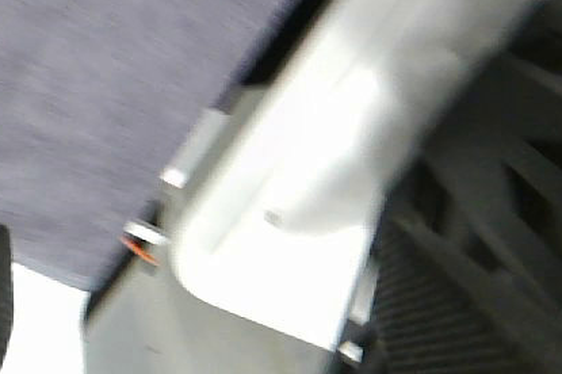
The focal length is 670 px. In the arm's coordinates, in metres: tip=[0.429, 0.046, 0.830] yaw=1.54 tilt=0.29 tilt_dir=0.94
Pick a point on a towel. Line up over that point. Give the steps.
Towel: pixel (34, 4)
Spot straight below the gripper: (115, 42)
Gap right in the image ≈ -0.022 m
Gap up in the image ≈ 0.014 m
Image right, in the arm's axes = (cos(yaw), sin(yaw)) = (cos(1.54), sin(1.54)) = (0.031, 1.000)
Image up, in the arm's axes = (-sin(yaw), cos(yaw)) = (-1.000, 0.031)
Move = gap right × image right + gap up × image up = -0.022 × (0.031, 1.000) + 0.014 × (-1.000, 0.031) = (-0.015, -0.022) m
New position = tip + move = (0.429, 0.046) + (-0.015, -0.022) = (0.414, 0.024) m
Length of the move = √((-0.015)² + (-0.022)²) = 0.027 m
Lined up before the move (within 0.02 m)? 0.027 ≥ 0.02, so no
